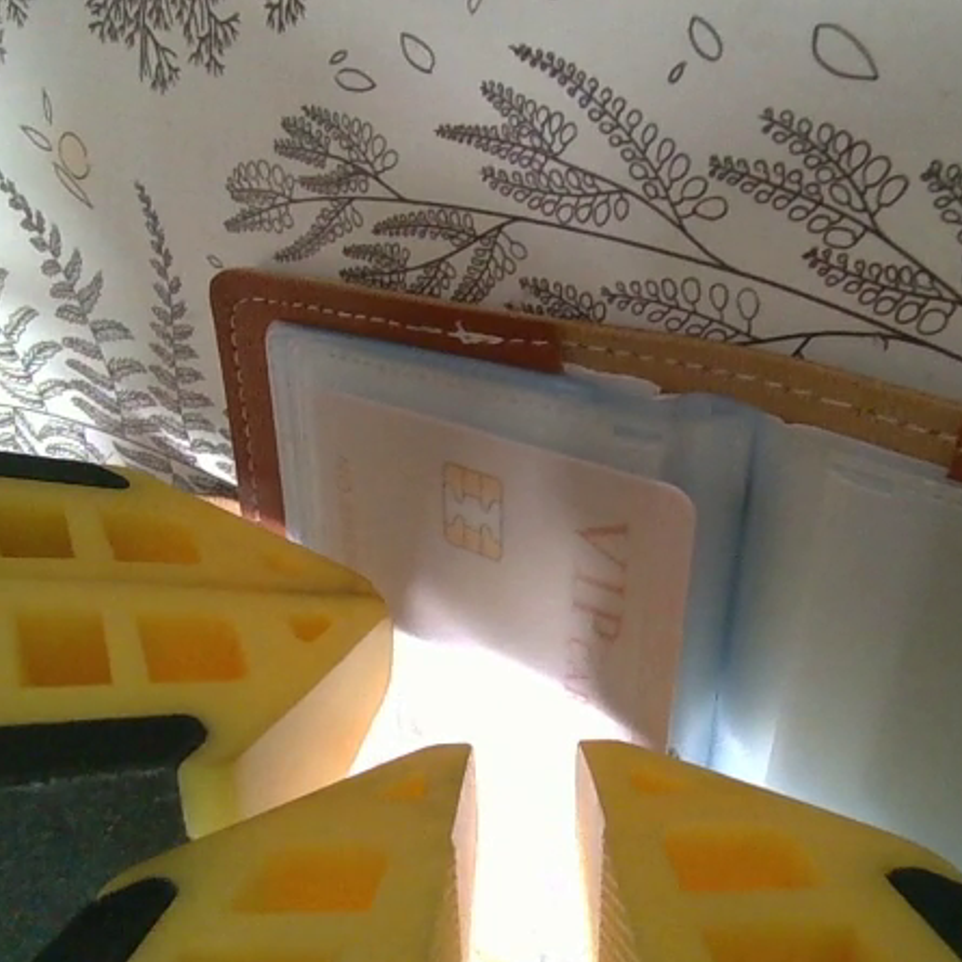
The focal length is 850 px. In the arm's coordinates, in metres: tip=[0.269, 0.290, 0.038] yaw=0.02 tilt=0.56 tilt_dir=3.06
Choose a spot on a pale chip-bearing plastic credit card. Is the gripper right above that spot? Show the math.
Pale chip-bearing plastic credit card: pixel (532, 569)
Where the gripper would land: (582, 713)
Offset right in the picture ≈ -0.007 m
Offset up in the picture ≈ 0.018 m
Picture right, in the arm's axes = (cos(yaw), sin(yaw)) = (cos(0.02), sin(0.02)) = (1.000, 0.020)
Picture up, in the arm's axes = (-sin(yaw), cos(yaw)) = (-0.020, 1.000)
Move = offset right × picture right + offset up × picture up = -0.007 × (1.000, 0.020) + 0.018 × (-0.020, 1.000) = (-0.007, 0.018) m
Goal = tip + move = (0.269, 0.290) + (-0.007, 0.018) = (0.262, 0.308) m
Distance to move = √((-0.007)² + 0.018²) = 0.019 m
Lined up (within 0.02 m)? 0.019 < 0.02, so yes
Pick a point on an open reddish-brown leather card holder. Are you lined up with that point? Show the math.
Open reddish-brown leather card holder: pixel (359, 321)
Where the gripper would land: (582, 713)
Offset right in the picture ≈ -0.038 m
Offset up in the picture ≈ 0.043 m
Picture right, in the arm's axes = (cos(yaw), sin(yaw)) = (cos(0.02), sin(0.02)) = (1.000, 0.020)
Picture up, in the arm's axes = (-sin(yaw), cos(yaw)) = (-0.020, 1.000)
Move = offset right × picture right + offset up × picture up = -0.038 × (1.000, 0.020) + 0.043 × (-0.020, 1.000) = (-0.039, 0.042) m
Goal = tip + move = (0.269, 0.290) + (-0.039, 0.042) = (0.230, 0.332) m
Distance to move = √((-0.039)² + 0.042²) = 0.057 m
Lined up (within 0.02 m)? 0.057 ≥ 0.02, so no
